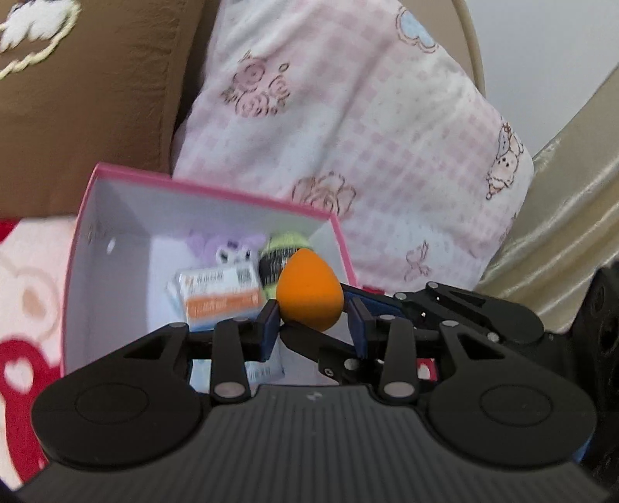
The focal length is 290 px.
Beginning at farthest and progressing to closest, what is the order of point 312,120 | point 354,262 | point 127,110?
point 354,262, point 312,120, point 127,110

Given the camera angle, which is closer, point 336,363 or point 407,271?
point 336,363

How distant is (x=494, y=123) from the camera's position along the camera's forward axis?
0.373m

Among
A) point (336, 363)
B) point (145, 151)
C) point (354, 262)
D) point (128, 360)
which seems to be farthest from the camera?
point (354, 262)

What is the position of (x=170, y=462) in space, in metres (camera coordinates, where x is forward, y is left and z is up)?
(0.036, 0.026, -0.041)

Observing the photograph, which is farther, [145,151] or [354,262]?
[354,262]

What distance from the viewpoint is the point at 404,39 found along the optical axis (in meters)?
0.266

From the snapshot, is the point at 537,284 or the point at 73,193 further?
the point at 537,284

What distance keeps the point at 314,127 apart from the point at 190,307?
0.771 ft

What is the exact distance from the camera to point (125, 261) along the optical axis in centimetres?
28.2

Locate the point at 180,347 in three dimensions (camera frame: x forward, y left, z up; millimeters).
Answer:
(77, 40, -33)

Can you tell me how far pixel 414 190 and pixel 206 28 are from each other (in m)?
0.357

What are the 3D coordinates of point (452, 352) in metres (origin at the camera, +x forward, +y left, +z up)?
(0.073, -0.042, -0.034)

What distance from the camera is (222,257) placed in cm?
32.3

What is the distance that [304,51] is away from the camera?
252 mm

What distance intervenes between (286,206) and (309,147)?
0.246 ft

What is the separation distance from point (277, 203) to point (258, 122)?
93mm

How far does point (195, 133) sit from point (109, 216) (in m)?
0.139

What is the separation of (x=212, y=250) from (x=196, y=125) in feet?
0.493

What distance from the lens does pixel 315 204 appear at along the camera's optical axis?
0.376 m

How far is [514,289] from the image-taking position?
74.2 cm

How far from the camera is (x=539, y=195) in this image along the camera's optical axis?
0.673 meters

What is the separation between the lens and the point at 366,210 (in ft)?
1.335
